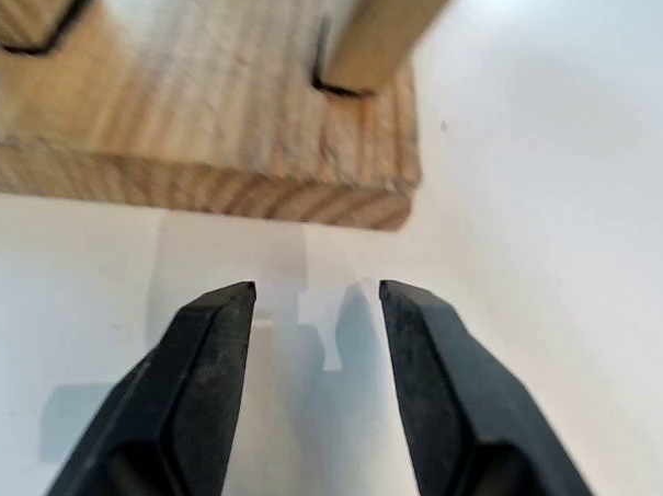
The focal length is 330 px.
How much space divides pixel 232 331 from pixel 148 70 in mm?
101

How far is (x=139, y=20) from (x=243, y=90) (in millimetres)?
55

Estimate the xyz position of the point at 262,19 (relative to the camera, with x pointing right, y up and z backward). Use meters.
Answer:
(-0.028, 0.093, -0.142)

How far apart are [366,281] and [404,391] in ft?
0.16

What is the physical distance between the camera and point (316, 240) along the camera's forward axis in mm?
124

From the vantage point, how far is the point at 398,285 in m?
0.09

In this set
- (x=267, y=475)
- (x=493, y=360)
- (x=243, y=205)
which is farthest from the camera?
(x=243, y=205)

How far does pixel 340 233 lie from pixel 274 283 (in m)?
0.03

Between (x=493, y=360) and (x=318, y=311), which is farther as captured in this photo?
(x=318, y=311)

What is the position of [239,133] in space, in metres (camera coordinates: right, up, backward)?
(-0.030, 0.038, -0.113)

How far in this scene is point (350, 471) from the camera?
9.1cm

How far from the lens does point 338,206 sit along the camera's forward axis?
119 millimetres

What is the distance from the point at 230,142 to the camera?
111 millimetres

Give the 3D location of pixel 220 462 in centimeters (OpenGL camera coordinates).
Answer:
(-2.4, -4.7, -6.9)

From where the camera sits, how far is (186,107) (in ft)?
0.38

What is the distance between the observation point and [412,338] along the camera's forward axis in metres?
0.07

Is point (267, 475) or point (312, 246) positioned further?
point (312, 246)

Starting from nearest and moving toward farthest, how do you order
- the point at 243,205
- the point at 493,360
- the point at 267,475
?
1. the point at 493,360
2. the point at 267,475
3. the point at 243,205

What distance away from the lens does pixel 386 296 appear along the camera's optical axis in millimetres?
90

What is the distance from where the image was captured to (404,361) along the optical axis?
0.251 feet

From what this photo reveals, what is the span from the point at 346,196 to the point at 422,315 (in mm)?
56

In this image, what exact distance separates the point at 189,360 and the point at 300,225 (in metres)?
0.07

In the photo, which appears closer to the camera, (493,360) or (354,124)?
(493,360)
